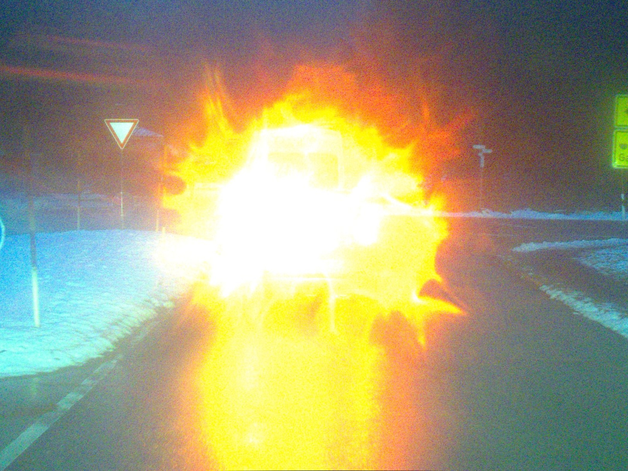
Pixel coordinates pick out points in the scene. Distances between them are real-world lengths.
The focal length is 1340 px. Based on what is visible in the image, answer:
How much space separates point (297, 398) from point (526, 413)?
1711mm

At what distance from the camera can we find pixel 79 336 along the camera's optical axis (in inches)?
480

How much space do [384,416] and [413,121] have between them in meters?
60.2

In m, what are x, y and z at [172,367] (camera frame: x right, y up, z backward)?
(-1.21, -1.12, -11.52)

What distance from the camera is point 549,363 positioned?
12.4 metres

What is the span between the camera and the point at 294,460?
771 cm

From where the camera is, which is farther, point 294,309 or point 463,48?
point 463,48

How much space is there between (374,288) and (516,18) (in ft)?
172

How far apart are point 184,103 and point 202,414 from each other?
80.8 feet

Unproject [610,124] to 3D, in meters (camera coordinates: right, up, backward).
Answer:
(5.43, 2.02, -24.56)

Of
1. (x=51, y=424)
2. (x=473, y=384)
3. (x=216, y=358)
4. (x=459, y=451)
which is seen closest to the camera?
(x=459, y=451)

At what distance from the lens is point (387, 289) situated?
51.8 feet

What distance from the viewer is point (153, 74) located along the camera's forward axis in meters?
33.0

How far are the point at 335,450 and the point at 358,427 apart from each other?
783mm

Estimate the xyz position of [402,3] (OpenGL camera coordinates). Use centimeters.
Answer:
(466, 1206, -7031)

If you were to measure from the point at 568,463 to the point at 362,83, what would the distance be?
6447cm

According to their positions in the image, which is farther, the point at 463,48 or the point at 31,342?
the point at 463,48

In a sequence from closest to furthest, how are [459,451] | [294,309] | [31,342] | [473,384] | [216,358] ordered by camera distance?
[459,451] < [473,384] < [31,342] < [216,358] < [294,309]

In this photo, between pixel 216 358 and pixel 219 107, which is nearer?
pixel 216 358

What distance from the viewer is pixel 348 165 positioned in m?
28.3

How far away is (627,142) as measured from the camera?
2449cm

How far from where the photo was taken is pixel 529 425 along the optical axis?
30.0 ft

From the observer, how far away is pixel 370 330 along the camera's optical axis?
15.4 meters
